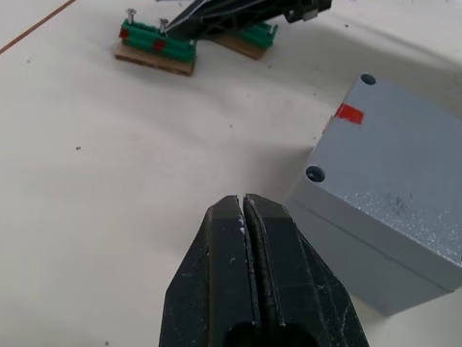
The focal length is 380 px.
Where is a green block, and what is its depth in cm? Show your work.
Location: (141, 37)
Endpoints: (121, 30), (195, 52)
Size in the image = sqrt((195 - 121)**2 + (52 - 30)**2) = 77 px
Physical size ~ 4.7 cm
Distance from the camera = focal length * physical size / size in the image = 380 * 4.7 / 77 = 23.2 cm
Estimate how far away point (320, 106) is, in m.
0.24
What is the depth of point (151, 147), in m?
0.21
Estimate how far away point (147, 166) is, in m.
0.20
